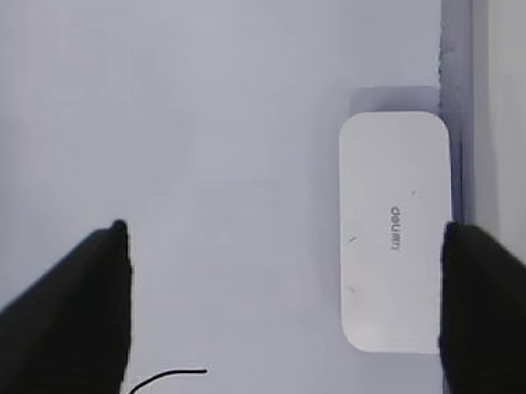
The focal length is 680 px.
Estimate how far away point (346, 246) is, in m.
0.38
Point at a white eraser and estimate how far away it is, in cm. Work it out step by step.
Pixel: (394, 189)
Edge pixels: (394, 113), (394, 351)
Size in pixels = 351 − 113 = 238 px
True size ≈ 13.2 cm
Distance = focal length × true size ÷ size in pixels = 680 × 13.2 ÷ 238 = 37.7 cm
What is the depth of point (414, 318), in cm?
37.2
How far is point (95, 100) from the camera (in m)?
0.44
